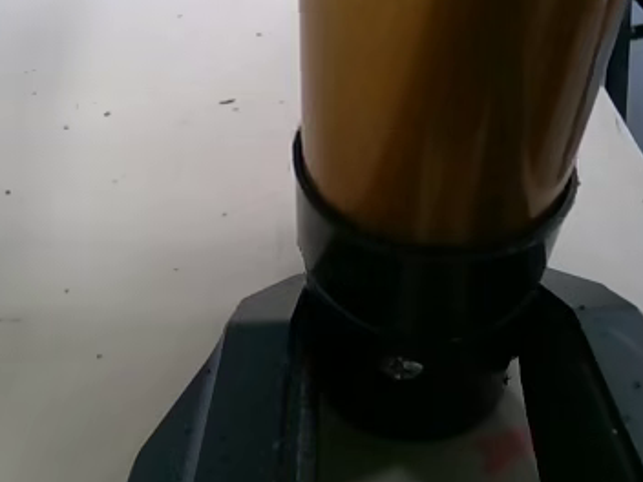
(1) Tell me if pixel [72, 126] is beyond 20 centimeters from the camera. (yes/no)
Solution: No.
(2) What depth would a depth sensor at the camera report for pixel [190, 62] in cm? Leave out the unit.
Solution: 15.5
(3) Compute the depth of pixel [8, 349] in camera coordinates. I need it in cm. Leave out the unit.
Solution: 10.6
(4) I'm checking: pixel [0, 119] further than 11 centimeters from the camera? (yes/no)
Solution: Yes.
